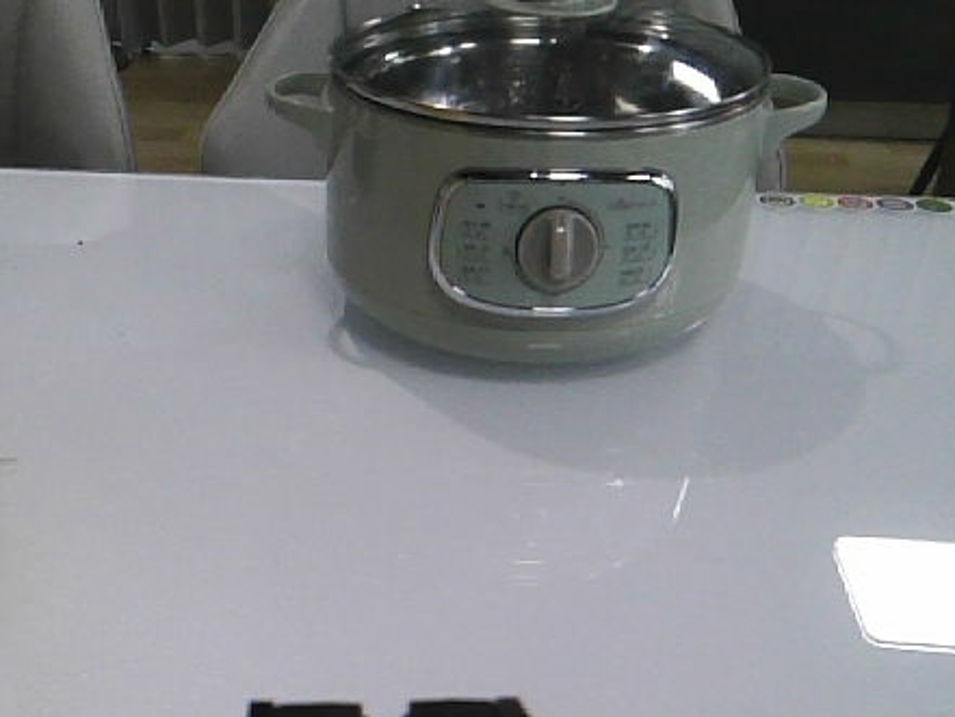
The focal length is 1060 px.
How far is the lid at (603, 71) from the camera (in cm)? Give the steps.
Real size ≈ 22.8 cm
Edges: (334, 68), (767, 73)
Size in the image = √((767 − 334)² + (73 − 68)²) = 433 px
Depth = focal length × real size ÷ size in the image = 1060 × 22.8 ÷ 433 = 55.8 cm
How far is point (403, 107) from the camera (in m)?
0.520
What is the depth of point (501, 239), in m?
0.518
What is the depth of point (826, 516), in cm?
48.6
